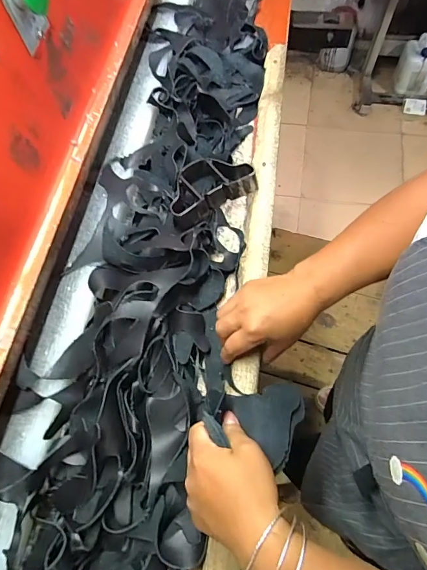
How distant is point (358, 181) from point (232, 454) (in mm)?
1761

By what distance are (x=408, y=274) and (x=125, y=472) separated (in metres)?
0.343

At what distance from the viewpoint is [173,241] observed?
482mm

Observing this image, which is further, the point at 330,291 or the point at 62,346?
the point at 62,346

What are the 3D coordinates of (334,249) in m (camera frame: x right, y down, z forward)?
(0.137, -0.040, 0.409)

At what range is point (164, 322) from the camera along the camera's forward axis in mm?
487

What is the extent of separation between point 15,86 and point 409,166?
1.875 meters

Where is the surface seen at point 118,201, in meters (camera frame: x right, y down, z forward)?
(-0.141, -0.126, 0.558)

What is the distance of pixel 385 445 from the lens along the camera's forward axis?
255mm

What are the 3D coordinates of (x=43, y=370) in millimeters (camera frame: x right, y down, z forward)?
(-210, 106, 466)

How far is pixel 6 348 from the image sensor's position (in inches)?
16.73

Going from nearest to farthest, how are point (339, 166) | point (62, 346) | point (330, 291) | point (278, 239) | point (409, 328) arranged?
point (409, 328)
point (330, 291)
point (62, 346)
point (278, 239)
point (339, 166)

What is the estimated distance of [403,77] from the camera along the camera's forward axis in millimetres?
1900

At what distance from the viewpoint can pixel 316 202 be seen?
1781 millimetres

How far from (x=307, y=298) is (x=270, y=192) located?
0.201m

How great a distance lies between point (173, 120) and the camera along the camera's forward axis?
2.093 feet

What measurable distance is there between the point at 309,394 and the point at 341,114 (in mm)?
1533

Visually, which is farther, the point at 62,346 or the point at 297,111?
the point at 297,111

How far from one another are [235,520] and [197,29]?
0.839m

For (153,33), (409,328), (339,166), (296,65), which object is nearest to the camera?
(409,328)

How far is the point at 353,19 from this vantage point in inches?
78.27

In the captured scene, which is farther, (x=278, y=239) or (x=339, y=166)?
(x=339, y=166)

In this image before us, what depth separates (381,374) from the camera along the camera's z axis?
281 millimetres
